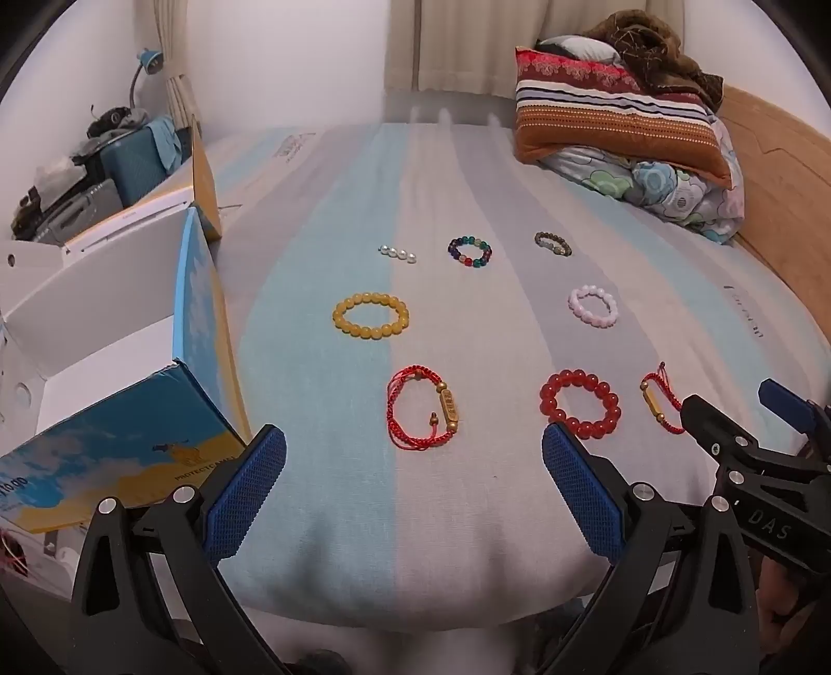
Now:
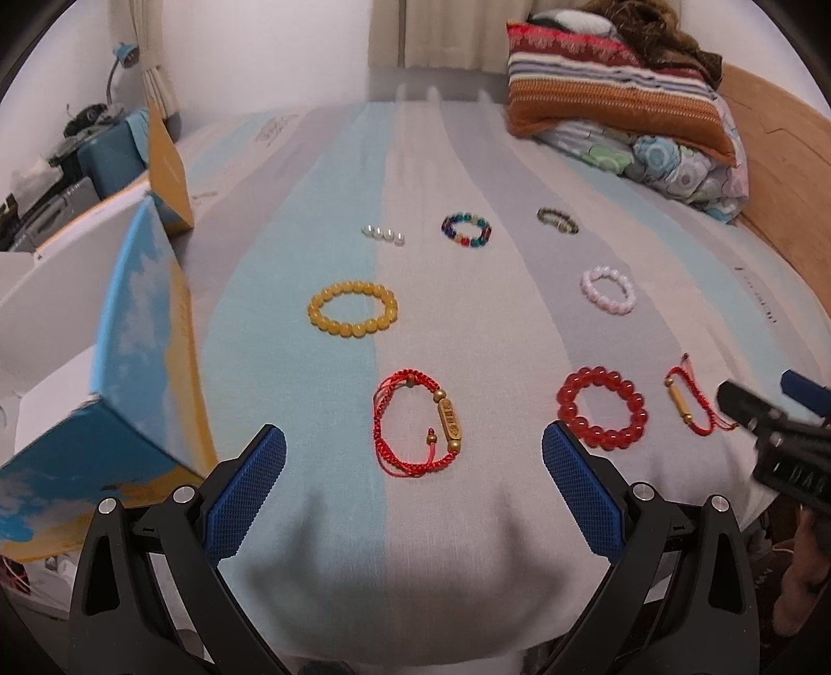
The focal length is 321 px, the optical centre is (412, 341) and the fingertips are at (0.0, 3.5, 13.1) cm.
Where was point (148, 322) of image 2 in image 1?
[203, 315]
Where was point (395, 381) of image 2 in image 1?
[405, 374]
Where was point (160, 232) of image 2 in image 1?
[203, 239]
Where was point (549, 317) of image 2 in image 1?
[538, 328]
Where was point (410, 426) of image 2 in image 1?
[417, 410]
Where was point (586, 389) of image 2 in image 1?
[566, 388]
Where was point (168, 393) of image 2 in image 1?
[219, 375]
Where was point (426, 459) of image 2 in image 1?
[429, 435]
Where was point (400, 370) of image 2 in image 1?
[409, 365]
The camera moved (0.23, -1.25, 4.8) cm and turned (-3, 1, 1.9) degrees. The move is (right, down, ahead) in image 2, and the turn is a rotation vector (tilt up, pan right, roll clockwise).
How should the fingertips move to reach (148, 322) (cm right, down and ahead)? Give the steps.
Match in image 1: (203, 315)
Lens distortion: too large to triangulate
Estimated depth: about 14.0 cm
Right of the camera: about -15.5 cm
Down from the camera: about -1.1 cm
Offset = (right, down, depth) - fingertips = (-15.5, -1.1, 14.0) - (0.0, 3.5, 13.1) = (-15.5, -4.6, 0.9) cm
Would closing now pinch that exact spot? no
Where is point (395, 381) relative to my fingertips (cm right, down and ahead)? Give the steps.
Match in image 1: (405, 374)
Lens distortion: small
With the camera's turn undone = (405, 374) rotated by (3, -1, -1.9) degrees = (400, 357)
Parallax in y = 357 - 381 = -24 px
Pixels from centre = 357 - 341 = 16 px
Depth = (focal length * move down - pixels from centre * move ahead) / parallax = (321 * (-1.25) - 16 * 4.8) / (-24) = (-401.25 - 76.8) / (-24) = -478.05 / (-24) = 19.9 cm
Right of the camera = (x - centre x) * depth / focal length = (395 - 412) * 19.9 / 321 = -1.1 cm
Down from the camera = (y - centre y) * depth / focal length = (381 - 341) * 19.9 / 321 = 2.5 cm
Offset = (right, down, depth) - fingertips = (-1.1, 2.5, 19.9) - (0.0, 3.5, 13.1) = (-1.1, -1.0, 6.8) cm
Would closing now pinch that exact spot? no
